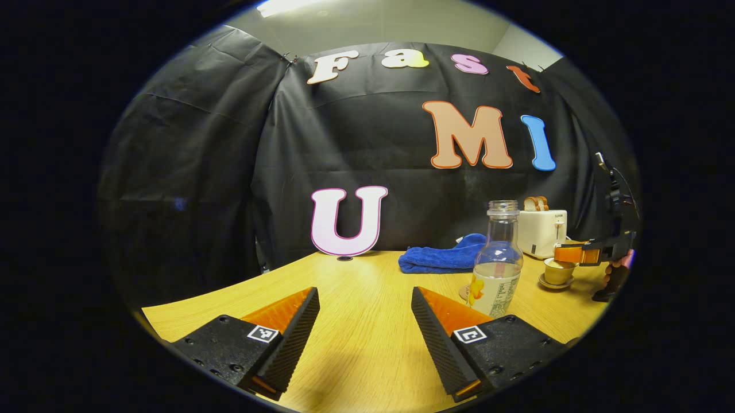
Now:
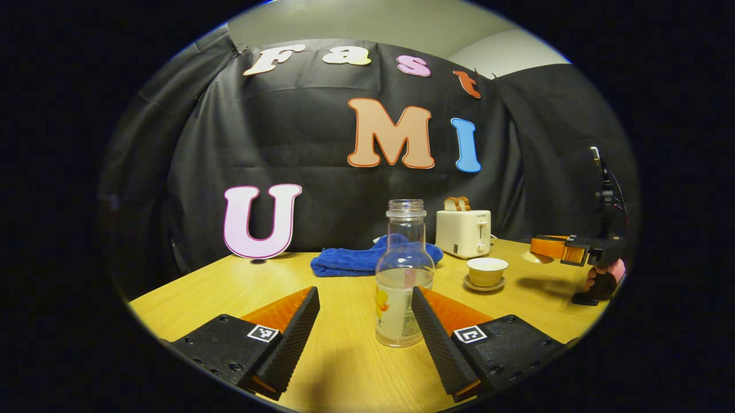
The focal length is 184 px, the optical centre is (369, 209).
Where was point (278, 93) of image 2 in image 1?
[350, 100]
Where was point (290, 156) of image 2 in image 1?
[374, 160]
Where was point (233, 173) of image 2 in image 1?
[319, 176]
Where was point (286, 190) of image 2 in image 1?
[372, 192]
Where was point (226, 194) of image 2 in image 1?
[313, 196]
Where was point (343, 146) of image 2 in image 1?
[424, 149]
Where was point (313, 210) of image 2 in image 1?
[399, 211]
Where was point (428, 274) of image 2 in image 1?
[517, 267]
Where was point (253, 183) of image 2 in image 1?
[340, 185]
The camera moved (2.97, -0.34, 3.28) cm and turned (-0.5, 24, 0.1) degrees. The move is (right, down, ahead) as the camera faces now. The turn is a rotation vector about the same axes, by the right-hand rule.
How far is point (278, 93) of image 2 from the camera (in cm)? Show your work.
Same point in image 1: (350, 100)
Lens distortion: too large to triangulate
Depth ≈ 58.3 cm
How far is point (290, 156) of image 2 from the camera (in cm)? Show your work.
Same point in image 1: (374, 160)
Lens distortion: too large to triangulate
Depth ≈ 63.0 cm
